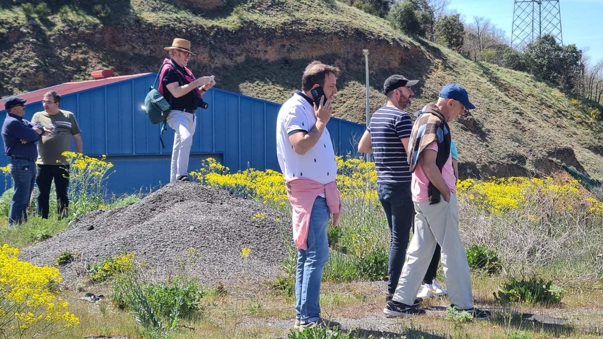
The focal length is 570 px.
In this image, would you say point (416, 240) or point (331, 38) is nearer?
point (416, 240)

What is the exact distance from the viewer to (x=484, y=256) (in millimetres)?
6398

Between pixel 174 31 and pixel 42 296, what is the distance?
30.6 m

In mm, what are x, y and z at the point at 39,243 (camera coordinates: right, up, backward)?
(-3384, -961, -7395)

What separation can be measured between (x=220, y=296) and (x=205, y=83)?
3312 mm

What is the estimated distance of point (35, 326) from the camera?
3.85m

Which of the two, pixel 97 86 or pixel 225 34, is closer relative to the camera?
pixel 97 86

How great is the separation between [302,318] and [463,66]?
3866cm

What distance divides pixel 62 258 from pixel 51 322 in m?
2.90

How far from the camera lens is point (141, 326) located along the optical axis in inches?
157

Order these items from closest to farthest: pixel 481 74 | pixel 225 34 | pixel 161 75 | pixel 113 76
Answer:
pixel 161 75
pixel 113 76
pixel 225 34
pixel 481 74

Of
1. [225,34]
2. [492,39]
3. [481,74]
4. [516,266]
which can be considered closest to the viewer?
[516,266]

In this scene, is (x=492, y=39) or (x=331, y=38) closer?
(x=331, y=38)

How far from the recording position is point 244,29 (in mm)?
34469

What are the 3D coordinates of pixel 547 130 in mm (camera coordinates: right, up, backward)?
(15254, 2416, -35469)

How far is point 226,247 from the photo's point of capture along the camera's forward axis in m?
6.55

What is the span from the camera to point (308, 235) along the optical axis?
12.6ft

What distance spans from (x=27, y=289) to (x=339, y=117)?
2779 centimetres

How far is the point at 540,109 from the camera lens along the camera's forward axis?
127ft

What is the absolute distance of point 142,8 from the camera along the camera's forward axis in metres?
33.3

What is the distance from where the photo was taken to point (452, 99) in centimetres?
444

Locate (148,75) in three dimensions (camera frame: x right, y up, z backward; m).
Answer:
(-5.16, 3.15, -19.28)

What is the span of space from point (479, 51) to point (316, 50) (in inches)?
936
